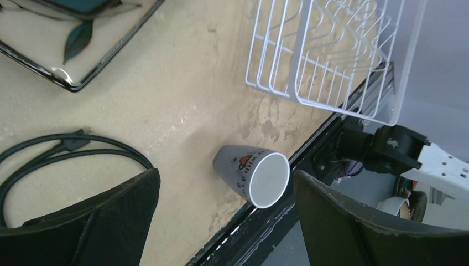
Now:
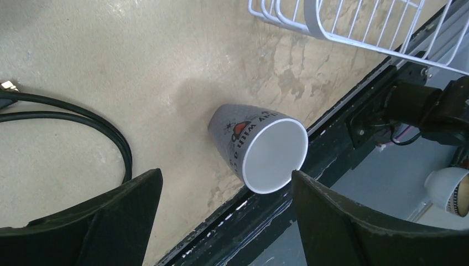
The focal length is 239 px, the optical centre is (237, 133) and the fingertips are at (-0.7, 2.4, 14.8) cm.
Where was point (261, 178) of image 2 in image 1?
[261, 195]
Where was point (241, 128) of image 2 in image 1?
[246, 160]
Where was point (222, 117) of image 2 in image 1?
[226, 154]
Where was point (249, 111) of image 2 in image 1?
[248, 148]
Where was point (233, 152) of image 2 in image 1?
[241, 177]
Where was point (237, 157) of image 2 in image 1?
[245, 179]
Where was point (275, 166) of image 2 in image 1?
[269, 187]
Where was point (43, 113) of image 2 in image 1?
[103, 150]
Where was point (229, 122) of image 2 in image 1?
[235, 157]
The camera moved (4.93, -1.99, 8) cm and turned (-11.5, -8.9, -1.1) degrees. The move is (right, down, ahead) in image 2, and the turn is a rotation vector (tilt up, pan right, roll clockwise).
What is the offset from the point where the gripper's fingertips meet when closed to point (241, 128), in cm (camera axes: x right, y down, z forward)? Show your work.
Match in image 1: (246, 160)
Lens distortion: small
With the camera's turn undone = (246, 160) rotated by (11.5, 8.9, 1.1) degrees = (284, 112)
Parallax in x = 284 - 241 = 43 px
Pixels from centre = 284 - 237 = 47 px
Depth = (focal length * move right - pixels from centre * move ahead) / parallax = (239 * 4.93 - 47 * 8) / 43 = (1178.27 - 376) / 43 = 802.27 / 43 = 18.7 cm
Right of the camera = (x - centre x) * depth / focal length = (241 - 237) * 18.7 / 239 = 0.3 cm
Down from the camera = (y - centre y) * depth / focal length = (128 - 133) * 18.7 / 239 = -0.4 cm
Offset = (right, down, depth) - fingertips = (0.3, -0.4, 18.7) - (-0.7, 2.4, 14.8) = (1.0, -2.8, 3.9) cm
Would the fingertips close on that exact spot? no
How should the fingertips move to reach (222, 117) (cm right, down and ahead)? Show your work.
Match in image 1: (226, 154)
Lens distortion: small
With the camera's turn undone = (226, 154) rotated by (11.5, 8.9, 1.1) degrees = (263, 106)
Parallax in x = 263 - 222 = 41 px
Pixels from centre = 263 - 237 = 26 px
Depth = (focal length * move right - pixels from centre * move ahead) / parallax = (239 * 4.93 - 26 * 8) / 41 = (1178.27 - 208) / 41 = 970.27 / 41 = 23.7 cm
Right of the camera = (x - centre x) * depth / focal length = (222 - 237) * 23.7 / 239 = -1.5 cm
Down from the camera = (y - centre y) * depth / focal length = (117 - 133) * 23.7 / 239 = -1.6 cm
Offset = (right, down, depth) - fingertips = (-1.5, -1.6, 23.7) - (-0.7, 2.4, 14.8) = (-0.8, -4.0, 8.9) cm
Would the fingertips close on that exact spot? no
